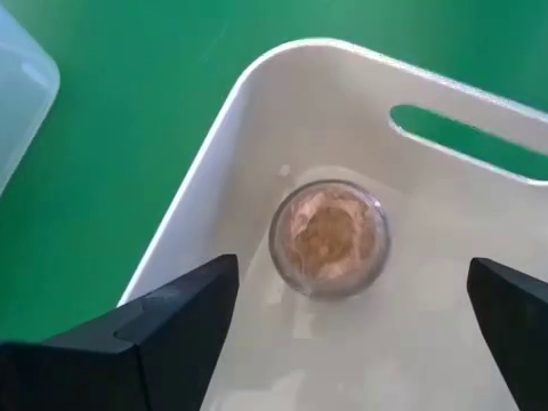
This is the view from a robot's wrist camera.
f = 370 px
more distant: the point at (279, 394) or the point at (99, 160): The point at (99, 160).
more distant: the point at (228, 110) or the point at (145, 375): The point at (228, 110).
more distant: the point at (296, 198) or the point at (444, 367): The point at (444, 367).
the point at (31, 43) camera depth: 187 millimetres.
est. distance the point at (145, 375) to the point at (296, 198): 68 millimetres.
